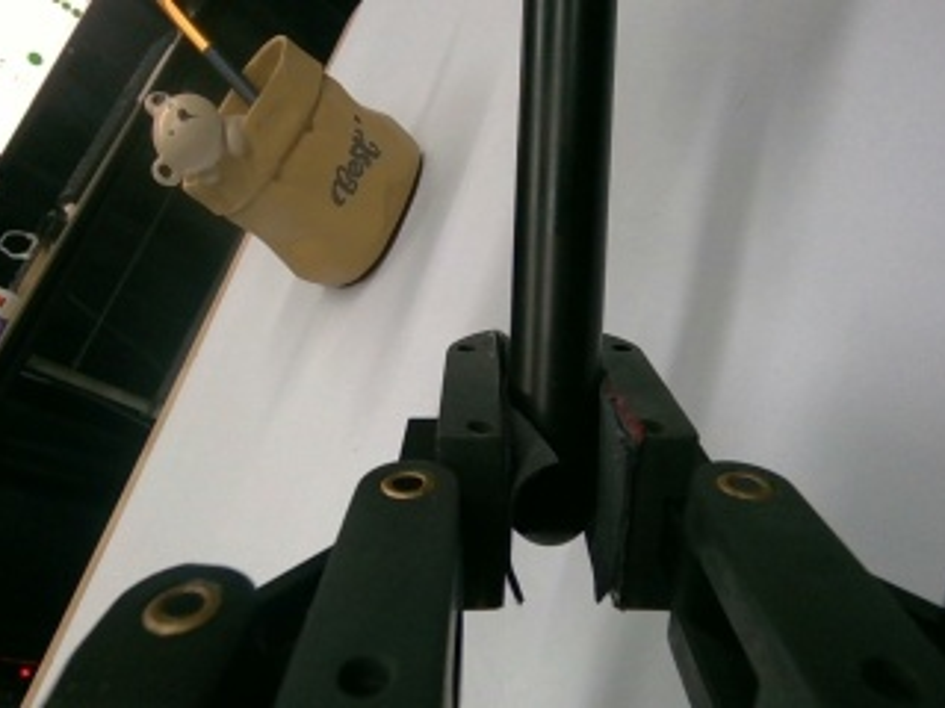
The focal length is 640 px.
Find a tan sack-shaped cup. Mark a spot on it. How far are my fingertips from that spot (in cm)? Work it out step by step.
Where the fingertips would meet: pixel (531, 397), depth ≈ 11.4 cm
Tan sack-shaped cup: pixel (311, 184), depth ≈ 25.7 cm
Ahead = object depth - fingertip depth = 25.7 - 11.4 = 14.3 cm
Right of the fingertips ≈ -7.6 cm
Down from the fingertips ≈ -7.6 cm
Total distance = sqrt(ahead^2 + right^2 + down^2) = sqrt(14.3^2 + (-7.6)^2 + (-7.6)^2) = 17.9 cm
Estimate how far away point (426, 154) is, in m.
0.301
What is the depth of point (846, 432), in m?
0.117
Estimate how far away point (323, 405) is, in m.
0.268
